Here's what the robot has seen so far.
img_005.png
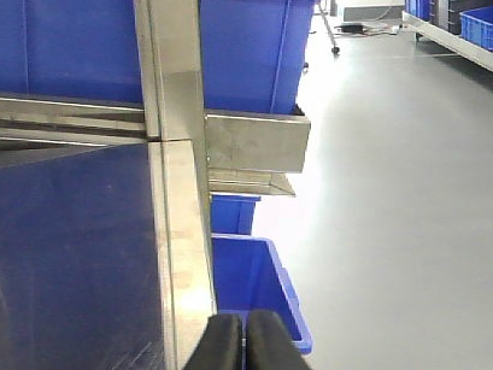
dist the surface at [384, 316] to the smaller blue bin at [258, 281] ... 51.9 cm.
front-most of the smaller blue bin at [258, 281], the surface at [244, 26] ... The surface at [244, 26].
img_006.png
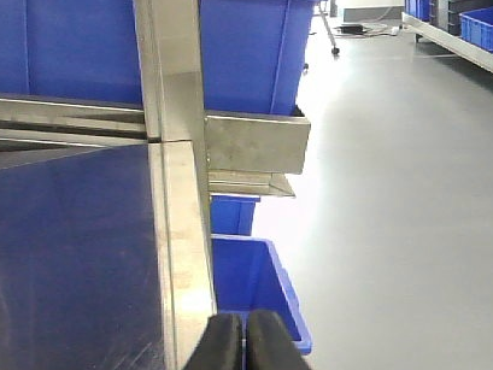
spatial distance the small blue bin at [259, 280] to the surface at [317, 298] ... 49.1 cm.
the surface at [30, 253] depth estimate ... 45.2 cm.
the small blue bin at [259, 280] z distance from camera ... 125.7 cm.
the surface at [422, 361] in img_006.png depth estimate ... 146.3 cm.
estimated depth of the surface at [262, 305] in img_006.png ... 122.4 cm.
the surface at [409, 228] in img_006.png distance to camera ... 205.1 cm.
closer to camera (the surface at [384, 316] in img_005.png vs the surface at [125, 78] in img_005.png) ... The surface at [125, 78] in img_005.png.
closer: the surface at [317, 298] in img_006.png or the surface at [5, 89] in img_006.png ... The surface at [5, 89] in img_006.png.
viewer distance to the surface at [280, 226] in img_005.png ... 207.2 cm.
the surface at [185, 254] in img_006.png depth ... 45.1 cm.
